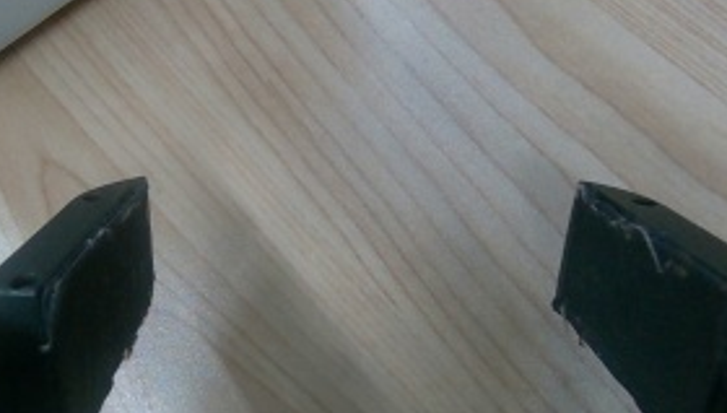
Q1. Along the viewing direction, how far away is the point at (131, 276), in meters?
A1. It's 0.086 m away.

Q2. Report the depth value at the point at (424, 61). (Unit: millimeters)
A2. I'd estimate 139 mm.

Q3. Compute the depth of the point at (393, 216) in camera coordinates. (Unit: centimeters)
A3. Approximately 12.7 cm.

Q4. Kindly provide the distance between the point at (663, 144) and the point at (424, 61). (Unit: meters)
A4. It comes to 0.056 m.

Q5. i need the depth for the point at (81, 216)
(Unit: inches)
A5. Its depth is about 3.1 in.

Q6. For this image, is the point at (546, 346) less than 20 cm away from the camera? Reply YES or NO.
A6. YES

